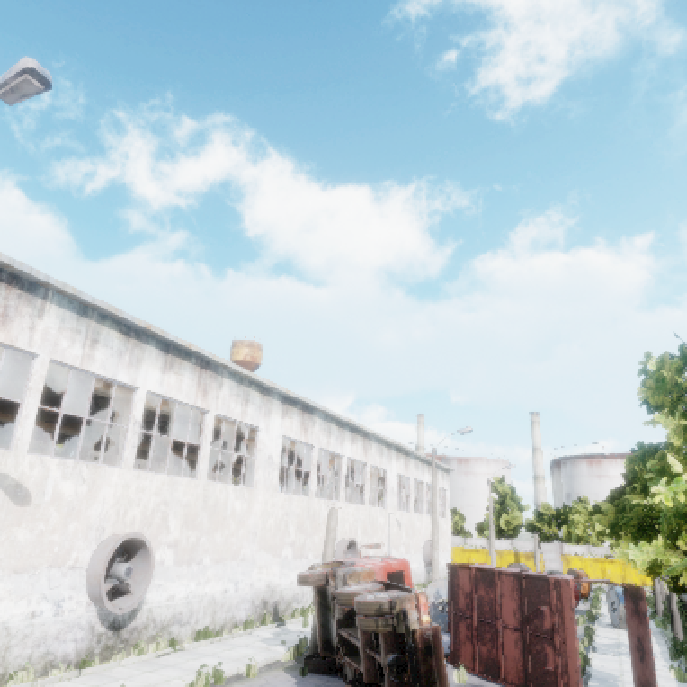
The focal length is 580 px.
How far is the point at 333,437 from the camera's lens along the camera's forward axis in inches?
1333

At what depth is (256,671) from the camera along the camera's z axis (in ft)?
56.0

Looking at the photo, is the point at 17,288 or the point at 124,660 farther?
the point at 124,660

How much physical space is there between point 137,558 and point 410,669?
9998 millimetres

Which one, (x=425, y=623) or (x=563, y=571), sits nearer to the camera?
(x=425, y=623)

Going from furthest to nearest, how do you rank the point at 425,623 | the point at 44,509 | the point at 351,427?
the point at 351,427
the point at 44,509
the point at 425,623

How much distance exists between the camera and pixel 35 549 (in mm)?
15486

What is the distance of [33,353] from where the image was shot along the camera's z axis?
15.7m

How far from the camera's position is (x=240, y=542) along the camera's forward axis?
24.4 metres

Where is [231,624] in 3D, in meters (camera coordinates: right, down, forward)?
(-4.52, 10.92, 23.55)

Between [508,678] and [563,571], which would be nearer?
[508,678]

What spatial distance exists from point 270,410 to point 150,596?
9.87 metres

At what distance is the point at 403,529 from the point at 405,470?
4292mm

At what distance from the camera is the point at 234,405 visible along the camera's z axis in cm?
2460

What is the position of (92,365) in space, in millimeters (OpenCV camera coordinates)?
(-7764, 631, 17484)

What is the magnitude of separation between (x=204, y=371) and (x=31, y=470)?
815 centimetres

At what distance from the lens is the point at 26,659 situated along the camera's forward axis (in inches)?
598

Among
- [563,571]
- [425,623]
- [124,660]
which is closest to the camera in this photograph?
[425,623]

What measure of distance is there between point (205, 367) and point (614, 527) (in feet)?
54.6

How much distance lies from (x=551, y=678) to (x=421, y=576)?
32358 mm

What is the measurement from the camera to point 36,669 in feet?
50.7

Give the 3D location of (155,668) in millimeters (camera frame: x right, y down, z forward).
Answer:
(-5505, 9279, 17351)

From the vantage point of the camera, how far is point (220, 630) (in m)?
22.9
